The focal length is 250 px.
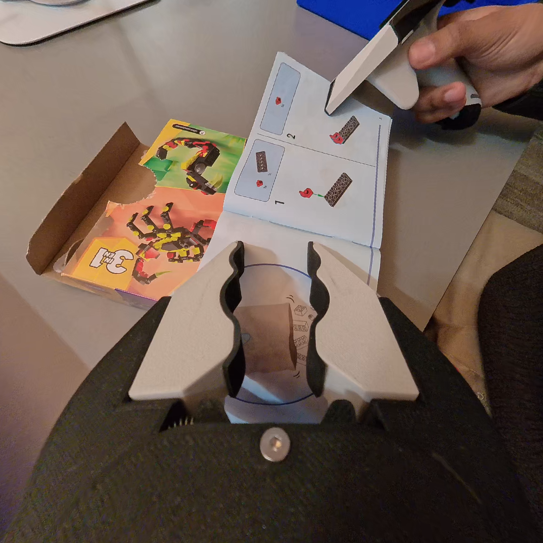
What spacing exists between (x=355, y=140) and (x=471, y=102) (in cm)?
13.1

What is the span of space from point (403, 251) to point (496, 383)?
124mm

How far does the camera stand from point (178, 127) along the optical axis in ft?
0.646

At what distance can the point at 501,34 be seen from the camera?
18.7cm

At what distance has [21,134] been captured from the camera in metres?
0.248

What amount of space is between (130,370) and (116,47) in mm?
414

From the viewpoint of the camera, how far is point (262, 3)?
15.16 inches

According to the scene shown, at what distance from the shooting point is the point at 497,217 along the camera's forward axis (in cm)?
31.7

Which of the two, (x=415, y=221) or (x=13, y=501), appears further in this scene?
(x=415, y=221)

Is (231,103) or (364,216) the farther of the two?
(231,103)

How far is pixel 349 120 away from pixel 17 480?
317mm

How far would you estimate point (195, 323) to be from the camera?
0.084m

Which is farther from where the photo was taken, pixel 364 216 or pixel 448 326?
pixel 448 326

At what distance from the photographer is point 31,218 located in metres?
0.209

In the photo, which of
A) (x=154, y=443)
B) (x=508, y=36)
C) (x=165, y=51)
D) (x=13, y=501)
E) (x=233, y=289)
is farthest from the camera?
(x=165, y=51)

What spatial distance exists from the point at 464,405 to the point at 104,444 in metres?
0.081

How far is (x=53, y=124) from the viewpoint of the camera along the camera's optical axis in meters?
0.255

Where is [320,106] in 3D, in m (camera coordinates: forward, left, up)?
(0.203, -0.040, 0.132)

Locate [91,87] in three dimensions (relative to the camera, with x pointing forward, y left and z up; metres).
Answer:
(0.281, 0.193, 0.199)

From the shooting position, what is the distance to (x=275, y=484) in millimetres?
45

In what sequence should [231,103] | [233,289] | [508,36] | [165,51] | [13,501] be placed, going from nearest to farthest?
1. [233,289]
2. [13,501]
3. [508,36]
4. [231,103]
5. [165,51]

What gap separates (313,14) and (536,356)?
508 millimetres

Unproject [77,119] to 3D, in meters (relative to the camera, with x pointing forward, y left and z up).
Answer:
(0.260, 0.191, 0.151)
